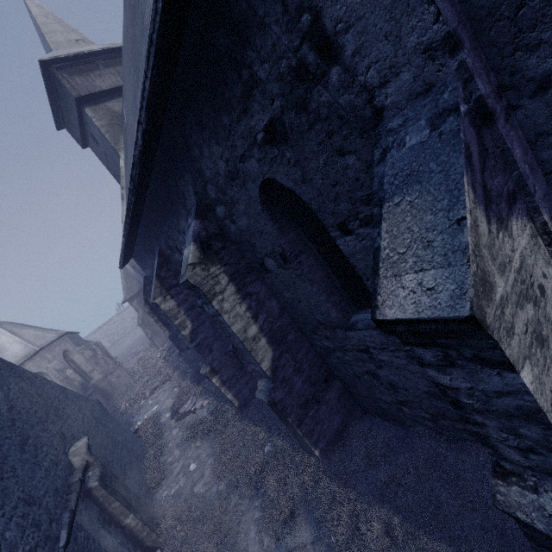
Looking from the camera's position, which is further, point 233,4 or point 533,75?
point 233,4

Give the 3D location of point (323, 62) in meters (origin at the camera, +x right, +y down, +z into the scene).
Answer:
(0.41, -1.82, 2.35)

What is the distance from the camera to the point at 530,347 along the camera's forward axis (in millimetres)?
1707

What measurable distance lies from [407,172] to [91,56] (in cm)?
1670

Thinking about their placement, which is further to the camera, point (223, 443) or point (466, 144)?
point (223, 443)

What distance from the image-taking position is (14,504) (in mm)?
4258

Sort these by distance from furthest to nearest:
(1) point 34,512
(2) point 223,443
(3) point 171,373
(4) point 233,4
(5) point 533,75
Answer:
(3) point 171,373, (2) point 223,443, (1) point 34,512, (4) point 233,4, (5) point 533,75

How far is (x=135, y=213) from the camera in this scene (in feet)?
23.8

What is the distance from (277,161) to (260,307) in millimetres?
3022

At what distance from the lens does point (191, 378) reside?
15328mm

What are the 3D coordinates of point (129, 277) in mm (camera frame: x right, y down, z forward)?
(-17397, 154, 32844)

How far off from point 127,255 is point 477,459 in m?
11.8

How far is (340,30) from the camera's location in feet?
7.00

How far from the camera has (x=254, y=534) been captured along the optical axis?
5664 mm

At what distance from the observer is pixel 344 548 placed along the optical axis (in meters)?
4.24

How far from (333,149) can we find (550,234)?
1.91 metres

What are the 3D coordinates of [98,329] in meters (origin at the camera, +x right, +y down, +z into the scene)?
(-49.41, 14.79, 76.94)

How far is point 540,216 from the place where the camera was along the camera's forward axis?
204cm

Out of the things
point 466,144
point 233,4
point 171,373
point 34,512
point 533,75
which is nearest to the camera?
point 466,144

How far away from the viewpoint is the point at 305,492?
5539 millimetres

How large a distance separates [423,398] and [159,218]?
23.1ft

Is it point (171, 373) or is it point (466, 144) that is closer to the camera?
point (466, 144)

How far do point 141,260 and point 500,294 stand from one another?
12347 millimetres
